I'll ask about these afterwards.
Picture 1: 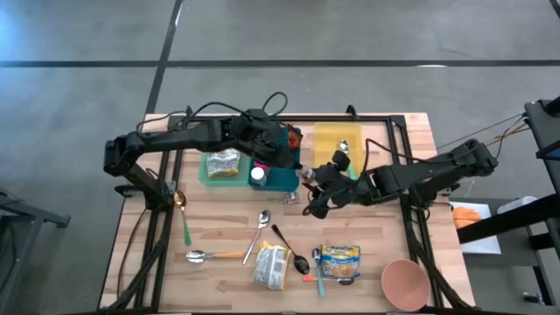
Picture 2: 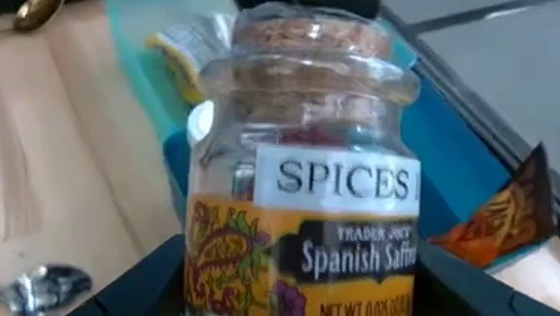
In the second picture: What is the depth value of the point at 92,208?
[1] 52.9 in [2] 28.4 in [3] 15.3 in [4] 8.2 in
3
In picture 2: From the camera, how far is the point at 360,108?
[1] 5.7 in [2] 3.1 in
2
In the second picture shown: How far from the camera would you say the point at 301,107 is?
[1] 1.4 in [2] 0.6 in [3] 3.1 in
3
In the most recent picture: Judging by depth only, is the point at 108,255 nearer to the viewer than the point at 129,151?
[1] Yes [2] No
1
